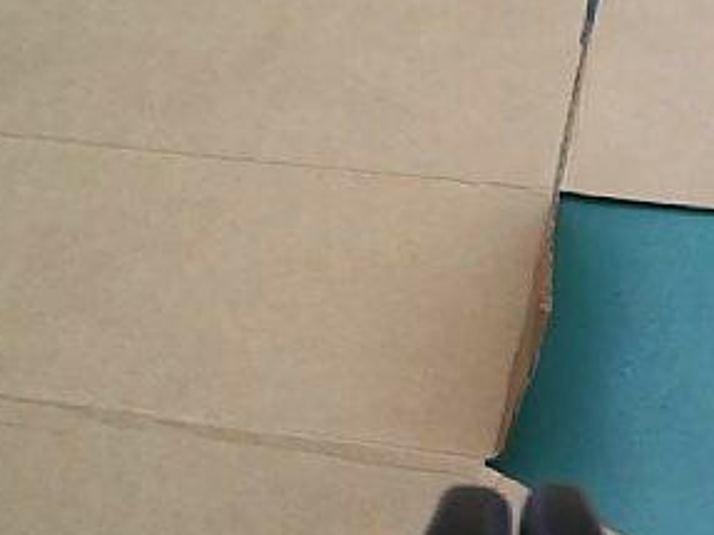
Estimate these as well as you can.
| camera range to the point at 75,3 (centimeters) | 50 |
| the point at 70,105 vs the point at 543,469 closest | point at 543,469 |
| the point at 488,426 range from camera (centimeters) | 38 |
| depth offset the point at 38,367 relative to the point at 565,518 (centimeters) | 32 |
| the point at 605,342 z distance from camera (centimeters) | 38 |
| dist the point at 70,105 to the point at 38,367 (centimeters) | 11 |
